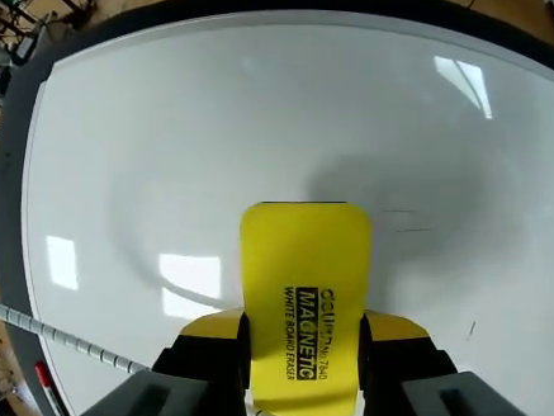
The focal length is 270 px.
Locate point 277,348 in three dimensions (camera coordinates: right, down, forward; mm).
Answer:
(-1, 56, 97)

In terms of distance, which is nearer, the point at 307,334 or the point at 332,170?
the point at 307,334

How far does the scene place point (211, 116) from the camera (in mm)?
173

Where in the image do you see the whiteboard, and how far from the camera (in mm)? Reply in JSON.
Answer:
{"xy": [273, 103], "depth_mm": 168}

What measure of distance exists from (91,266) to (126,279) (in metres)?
0.04

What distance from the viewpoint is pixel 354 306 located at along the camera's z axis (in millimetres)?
93

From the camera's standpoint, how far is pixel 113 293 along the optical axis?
184 mm

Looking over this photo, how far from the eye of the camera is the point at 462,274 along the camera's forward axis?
0.15 m

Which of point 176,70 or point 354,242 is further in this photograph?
point 176,70

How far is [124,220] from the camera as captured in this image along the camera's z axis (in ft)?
0.60

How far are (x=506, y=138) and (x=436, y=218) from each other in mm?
94

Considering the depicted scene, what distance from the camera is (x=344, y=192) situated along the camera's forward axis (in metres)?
0.16

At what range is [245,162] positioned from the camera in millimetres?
170

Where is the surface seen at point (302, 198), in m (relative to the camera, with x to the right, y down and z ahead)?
(0.016, -0.006, 0.166)

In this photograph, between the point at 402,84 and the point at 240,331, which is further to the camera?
the point at 402,84

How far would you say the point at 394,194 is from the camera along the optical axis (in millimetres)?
158

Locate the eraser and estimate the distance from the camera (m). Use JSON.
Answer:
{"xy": [306, 298], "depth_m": 0.095}

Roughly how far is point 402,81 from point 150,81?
19.2cm

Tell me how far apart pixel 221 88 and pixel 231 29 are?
53 mm
